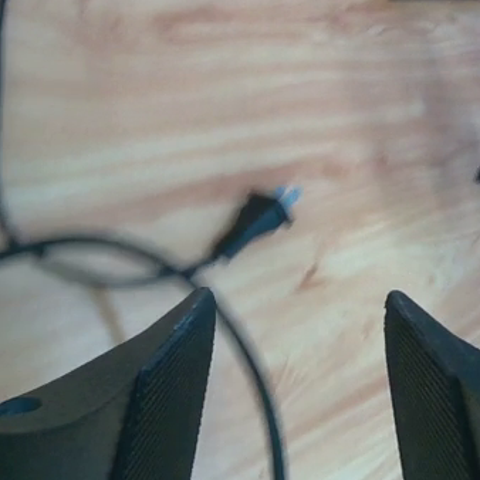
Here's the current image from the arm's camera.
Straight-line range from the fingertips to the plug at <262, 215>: 5.6 inches.
